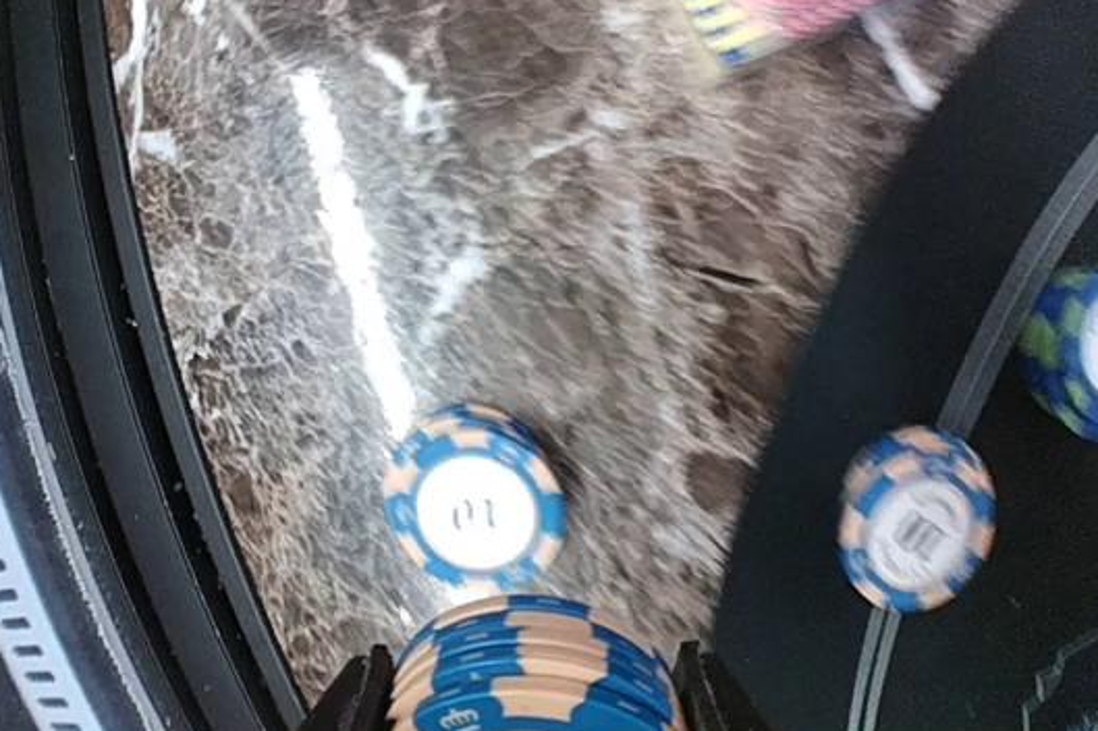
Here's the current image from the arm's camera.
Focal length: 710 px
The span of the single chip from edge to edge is 4 centimetres.
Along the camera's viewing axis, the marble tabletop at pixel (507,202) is 17 centimetres out.
